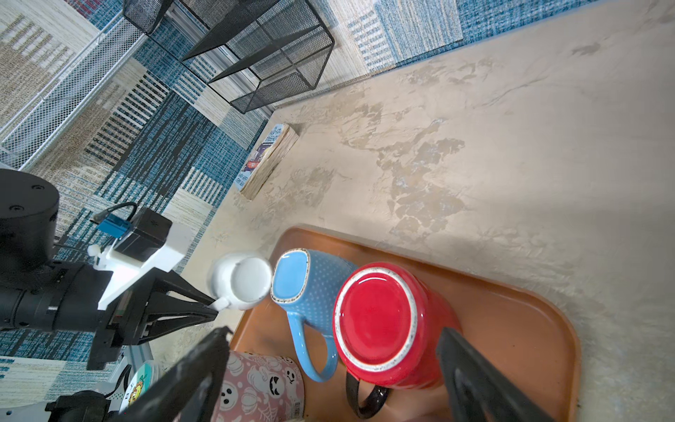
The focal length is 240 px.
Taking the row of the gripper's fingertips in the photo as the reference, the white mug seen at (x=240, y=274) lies above it.
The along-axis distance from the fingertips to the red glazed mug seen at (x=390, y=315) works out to 6 cm.
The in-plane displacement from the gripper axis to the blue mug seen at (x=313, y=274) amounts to 2 cm left and 6 cm down.
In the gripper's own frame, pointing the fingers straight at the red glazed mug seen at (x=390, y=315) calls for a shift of 4 cm right and 6 cm down.
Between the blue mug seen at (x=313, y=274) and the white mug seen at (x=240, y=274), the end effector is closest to the blue mug.
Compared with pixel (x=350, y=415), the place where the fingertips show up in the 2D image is higher.
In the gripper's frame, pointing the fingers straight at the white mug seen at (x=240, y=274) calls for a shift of 11 cm left and 11 cm down.
